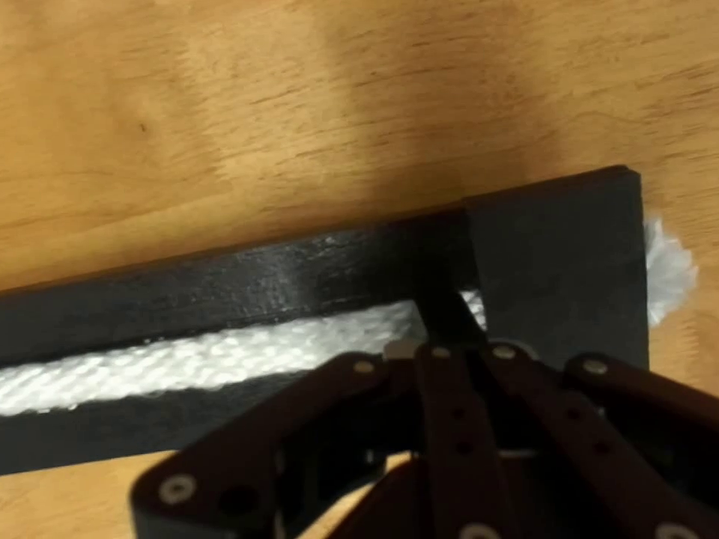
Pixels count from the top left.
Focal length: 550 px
Input: Is the spot at pixel (535, 382) in front of the white tuft at pixel (670, 273), as seen from the camera?
Output: Yes.
Input: From the camera, how far is the spot at pixel (87, 451)? Use cm.
Output: 19.8 centimeters.
Input: How far away does the spot at pixel (56, 354) sit from the point where this was shot? Use cm.
Output: 18.5 centimeters.
Input: Estimate depth: the spot at pixel (105, 142). Use cm.
Output: 22.0 centimeters.
Input: Report the depth value at the spot at pixel (358, 104). Use cm.
Output: 21.0 centimeters.
